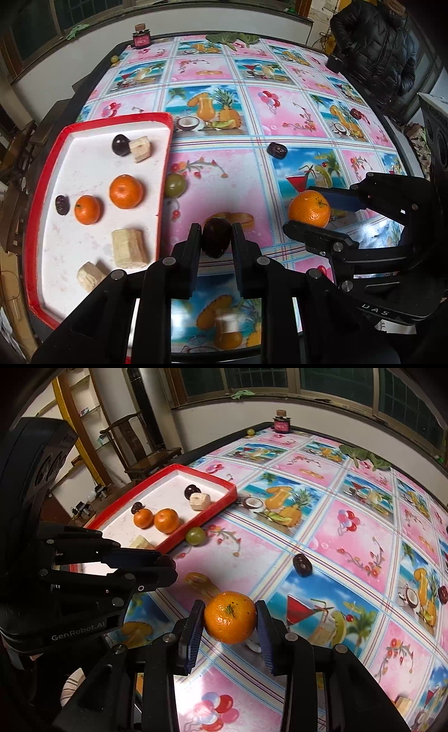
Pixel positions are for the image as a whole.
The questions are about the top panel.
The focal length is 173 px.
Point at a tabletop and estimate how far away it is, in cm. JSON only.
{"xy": [252, 156], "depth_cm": 22.0}
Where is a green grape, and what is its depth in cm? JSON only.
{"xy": [175, 185], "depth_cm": 17.8}
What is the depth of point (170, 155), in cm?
21.5
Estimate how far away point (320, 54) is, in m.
0.47
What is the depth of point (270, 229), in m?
0.18
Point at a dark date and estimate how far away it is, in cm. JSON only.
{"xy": [216, 237], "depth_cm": 11.5}
